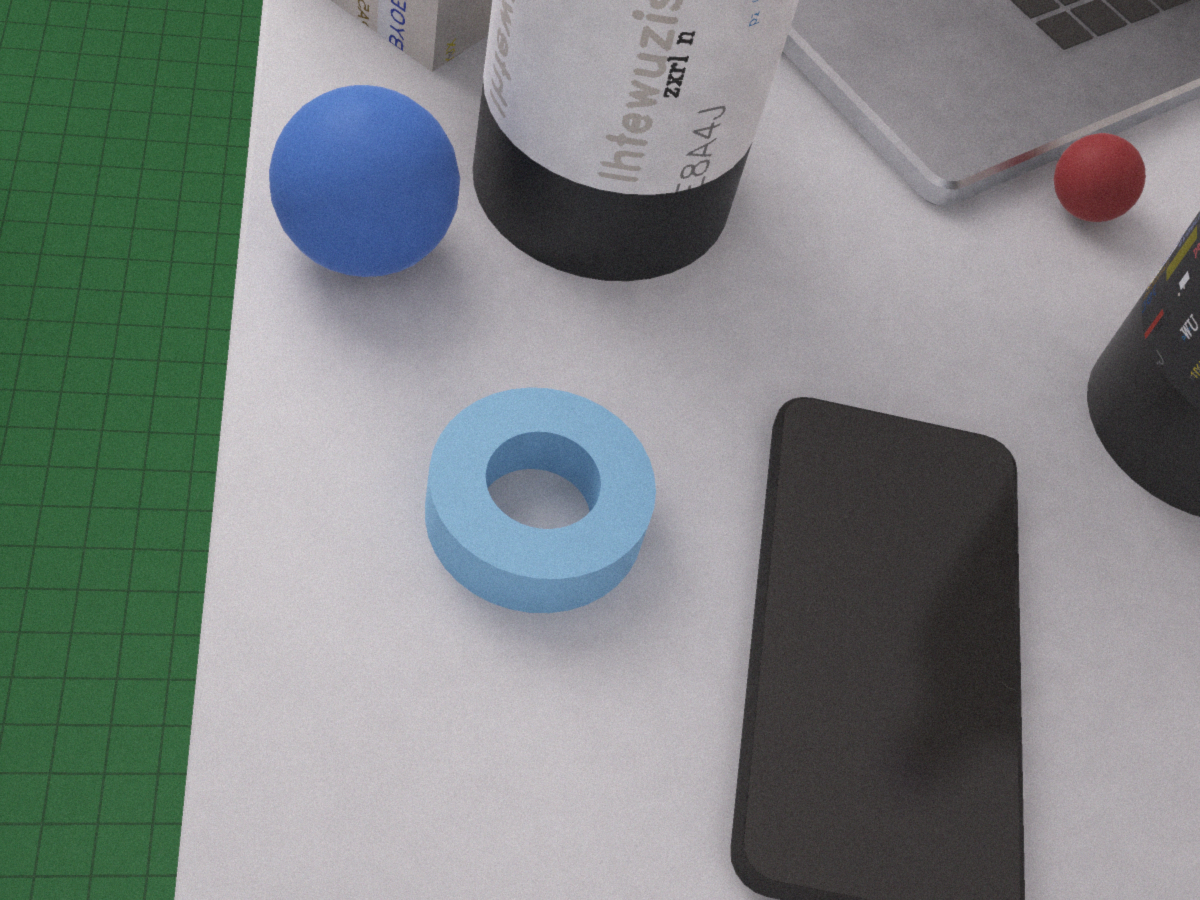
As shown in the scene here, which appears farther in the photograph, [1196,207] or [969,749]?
[1196,207]

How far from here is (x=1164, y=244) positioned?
0.54 m

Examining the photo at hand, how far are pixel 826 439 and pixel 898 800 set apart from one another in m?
0.11

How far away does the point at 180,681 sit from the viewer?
1267 millimetres

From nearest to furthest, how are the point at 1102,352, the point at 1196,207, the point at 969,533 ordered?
1. the point at 969,533
2. the point at 1102,352
3. the point at 1196,207

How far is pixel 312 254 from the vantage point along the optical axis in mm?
447

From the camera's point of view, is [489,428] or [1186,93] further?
[1186,93]

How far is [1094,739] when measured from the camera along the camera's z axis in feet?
1.38

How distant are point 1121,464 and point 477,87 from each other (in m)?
0.25

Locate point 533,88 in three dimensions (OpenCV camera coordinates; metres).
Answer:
(-0.019, -0.104, 0.436)

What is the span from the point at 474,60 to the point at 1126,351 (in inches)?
9.56

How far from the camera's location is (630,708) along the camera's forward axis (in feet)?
1.32

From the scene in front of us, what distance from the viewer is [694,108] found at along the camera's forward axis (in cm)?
42.9

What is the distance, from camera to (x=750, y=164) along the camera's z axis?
52.7 cm

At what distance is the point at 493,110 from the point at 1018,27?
23.0cm

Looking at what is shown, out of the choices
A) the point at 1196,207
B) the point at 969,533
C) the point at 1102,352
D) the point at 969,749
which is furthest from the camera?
the point at 1196,207

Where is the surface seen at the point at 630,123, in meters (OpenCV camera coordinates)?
(0.009, -0.093, 0.431)

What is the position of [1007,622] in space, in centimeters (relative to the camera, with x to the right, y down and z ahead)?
(11.5, 4.9, 42.7)

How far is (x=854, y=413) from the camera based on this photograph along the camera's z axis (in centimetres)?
46.1

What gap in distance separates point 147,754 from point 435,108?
2.804 feet

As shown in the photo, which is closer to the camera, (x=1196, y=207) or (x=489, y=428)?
(x=489, y=428)

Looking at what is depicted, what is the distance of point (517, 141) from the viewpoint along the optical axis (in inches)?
17.96

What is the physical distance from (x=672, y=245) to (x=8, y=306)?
3.750 feet
